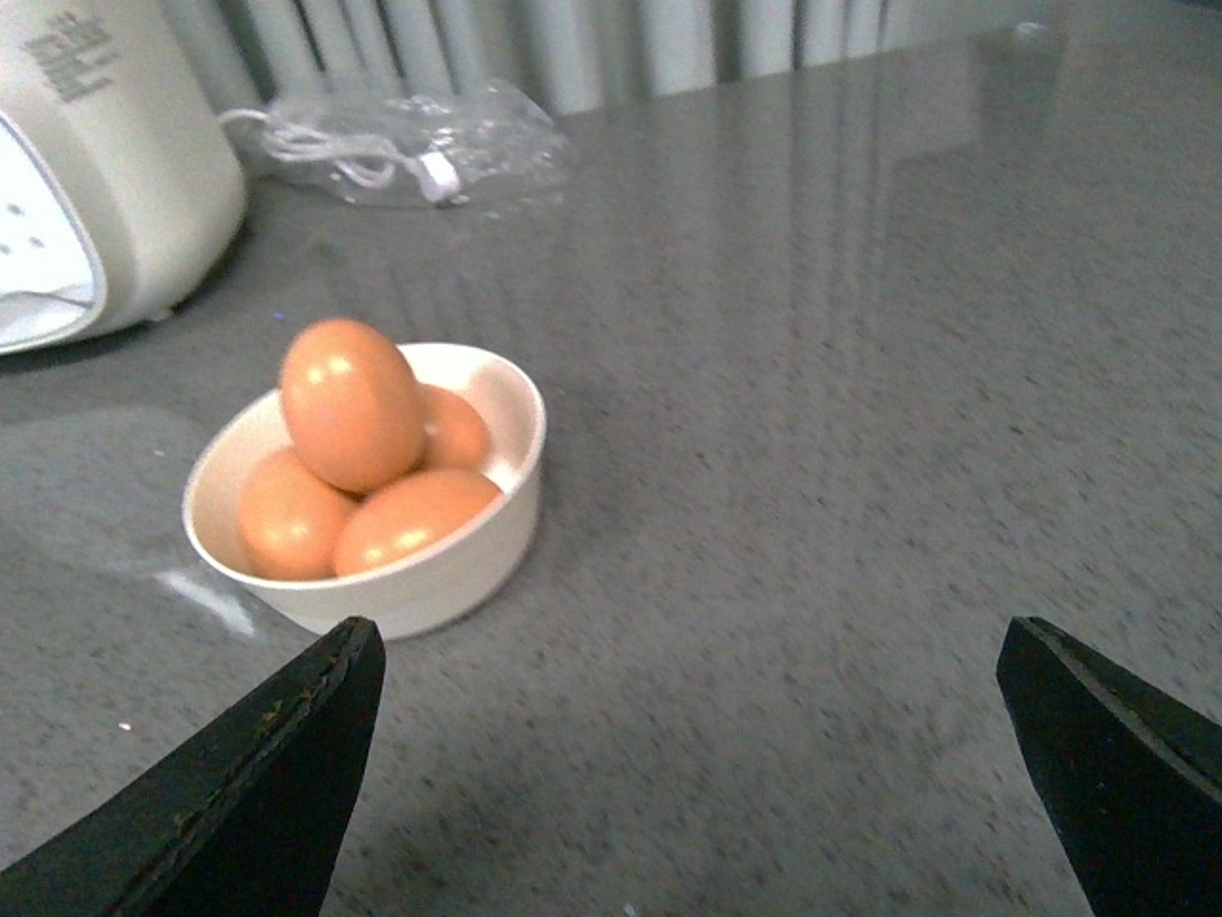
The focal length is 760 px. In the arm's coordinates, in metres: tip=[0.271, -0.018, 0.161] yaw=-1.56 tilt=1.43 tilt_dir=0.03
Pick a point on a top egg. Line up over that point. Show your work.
Top egg: at (350, 392)
Spot straight below the gripper: below the image
Error right in the image ~ -0.092 m
Error up in the image ~ 0.125 m
Image right, in the arm's axes = (cos(yaw), sin(yaw)) = (cos(-1.56), sin(-1.56)) = (0.011, -1.000)
Image up, in the arm's axes = (-sin(yaw), cos(yaw)) = (1.000, 0.011)
Move = error right * image right + error up * image up = -0.092 * (0.011, -1.000) + 0.125 * (1.000, 0.011) = (0.124, 0.093) m
Target = tip + move = (0.271, -0.018) + (0.124, 0.093) = (0.395, 0.075) m
Distance to move = sqrt(0.124**2 + 0.093**2) = 0.155 m
Lined up before the move (within 0.02 m)? 0.155 >= 0.02, so no
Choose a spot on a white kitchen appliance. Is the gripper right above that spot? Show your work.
White kitchen appliance: at (121, 172)
Spot straight below the gripper: below the image
Error right in the image ~ -0.258 m
Error up in the image ~ 0.322 m
Image right, in the arm's axes = (cos(yaw), sin(yaw)) = (cos(-1.56), sin(-1.56)) = (0.011, -1.000)
Image up, in the arm's axes = (-sin(yaw), cos(yaw)) = (1.000, 0.011)
Move = error right * image right + error up * image up = -0.258 * (0.011, -1.000) + 0.322 * (1.000, 0.011) = (0.319, 0.262) m
Target = tip + move = (0.271, -0.018) + (0.319, 0.262) = (0.590, 0.244) m
Distance to move = sqrt(0.319**2 + 0.262**2) = 0.413 m
Lined up (within 0.02 m)? 0.413 >= 0.02, so no
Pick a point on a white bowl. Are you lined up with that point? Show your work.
White bowl: at (409, 597)
Spot straight below the gripper: below the image
Error right in the image ~ -0.079 m
Error up in the image ~ 0.086 m
Image right, in the arm's axes = (cos(yaw), sin(yaw)) = (cos(-1.56), sin(-1.56)) = (0.011, -1.000)
Image up, in the arm's axes = (-sin(yaw), cos(yaw)) = (1.000, 0.011)
Move = error right * image right + error up * image up = -0.079 * (0.011, -1.000) + 0.086 * (1.000, 0.011) = (0.085, 0.080) m
Target = tip + move = (0.271, -0.018) + (0.085, 0.080) = (0.356, 0.062) m
Distance to move = sqrt(0.085**2 + 0.080**2) = 0.117 m
Lined up (within 0.02 m)? 0.117 >= 0.02, so no
